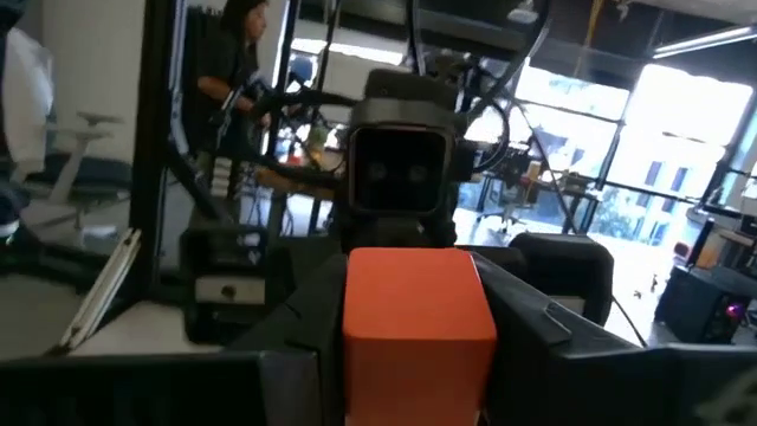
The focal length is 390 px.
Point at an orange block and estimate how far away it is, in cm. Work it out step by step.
Pixel: (419, 330)
Opposite edges: (344, 337), (495, 337)
Size in pixels = 495 - 344 = 151 px
True size ~ 2.8 cm
Depth = focal length * true size / size in pixels = 390 * 2.8 / 151 = 7.2 cm
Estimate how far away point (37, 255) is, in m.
0.57
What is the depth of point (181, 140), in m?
0.51
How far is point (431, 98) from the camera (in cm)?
22.1
